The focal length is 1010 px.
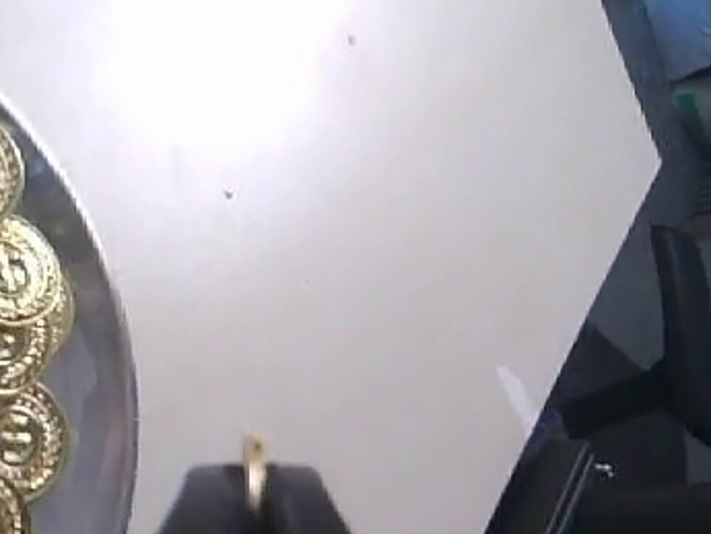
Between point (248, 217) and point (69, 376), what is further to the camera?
point (248, 217)

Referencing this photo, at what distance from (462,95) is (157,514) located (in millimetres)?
315

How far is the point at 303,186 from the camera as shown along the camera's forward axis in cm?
40.9

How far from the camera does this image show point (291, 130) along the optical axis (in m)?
0.410

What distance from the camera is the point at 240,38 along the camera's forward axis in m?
0.395

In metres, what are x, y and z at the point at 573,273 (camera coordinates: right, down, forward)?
(0.128, 0.004, 0.617)

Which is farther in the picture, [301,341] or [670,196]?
[670,196]

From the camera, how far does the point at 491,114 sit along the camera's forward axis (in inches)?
22.51

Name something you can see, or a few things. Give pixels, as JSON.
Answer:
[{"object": "gold coin", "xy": [252, 454]}]

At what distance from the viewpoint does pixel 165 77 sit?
13.92 inches

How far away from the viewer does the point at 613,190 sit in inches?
27.60

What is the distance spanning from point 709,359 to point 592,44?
1.646 feet

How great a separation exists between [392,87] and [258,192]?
12.9cm

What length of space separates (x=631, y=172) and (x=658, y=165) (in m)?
0.063

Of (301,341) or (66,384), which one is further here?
(301,341)

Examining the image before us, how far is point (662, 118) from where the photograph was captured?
2948mm

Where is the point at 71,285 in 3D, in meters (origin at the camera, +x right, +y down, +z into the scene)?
(-0.082, 0.005, 0.285)

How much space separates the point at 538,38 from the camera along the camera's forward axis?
654 mm
